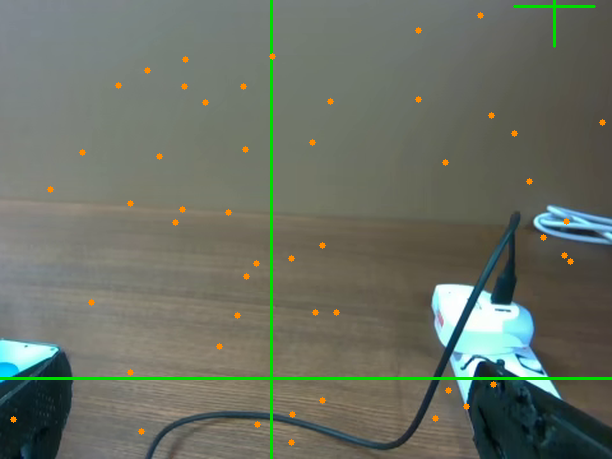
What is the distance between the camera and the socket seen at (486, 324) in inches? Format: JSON {"value_in": 13.1}
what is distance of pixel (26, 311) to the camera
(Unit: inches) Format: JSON {"value_in": 15.5}
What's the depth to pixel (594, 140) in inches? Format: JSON {"value_in": 22.9}
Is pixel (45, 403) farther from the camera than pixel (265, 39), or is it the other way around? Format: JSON {"value": "pixel (265, 39)"}
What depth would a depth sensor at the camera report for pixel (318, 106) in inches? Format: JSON {"value_in": 22.5}
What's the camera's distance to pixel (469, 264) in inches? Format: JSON {"value_in": 20.8}
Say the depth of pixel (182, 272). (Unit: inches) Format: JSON {"value_in": 18.8}
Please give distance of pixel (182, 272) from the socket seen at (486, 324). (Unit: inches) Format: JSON {"value_in": 12.6}
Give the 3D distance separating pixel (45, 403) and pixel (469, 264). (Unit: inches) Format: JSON {"value_in": 20.3}
